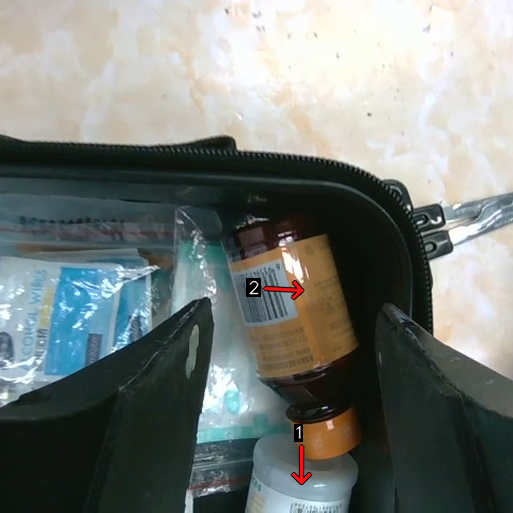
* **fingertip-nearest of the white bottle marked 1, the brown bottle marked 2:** the brown bottle
